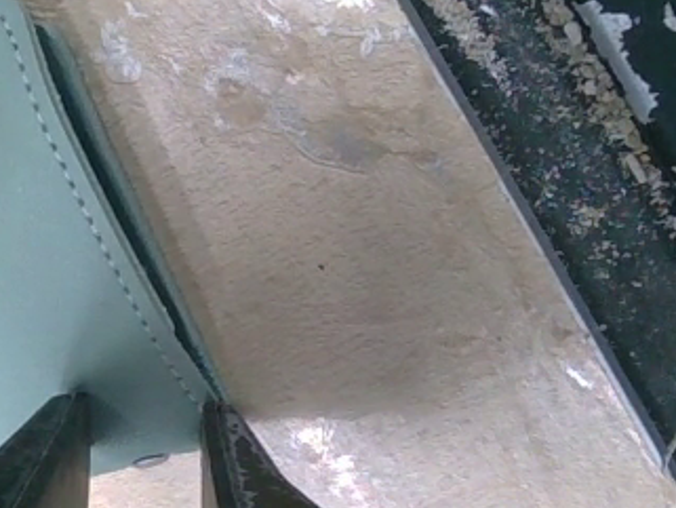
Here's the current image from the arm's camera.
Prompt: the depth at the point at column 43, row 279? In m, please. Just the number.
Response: 0.137

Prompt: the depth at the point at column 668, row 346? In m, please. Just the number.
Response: 0.141

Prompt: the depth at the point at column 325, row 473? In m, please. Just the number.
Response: 0.156

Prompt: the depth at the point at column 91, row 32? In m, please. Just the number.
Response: 0.134

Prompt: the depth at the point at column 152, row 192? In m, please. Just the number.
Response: 0.142

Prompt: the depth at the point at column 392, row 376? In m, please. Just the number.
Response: 0.148

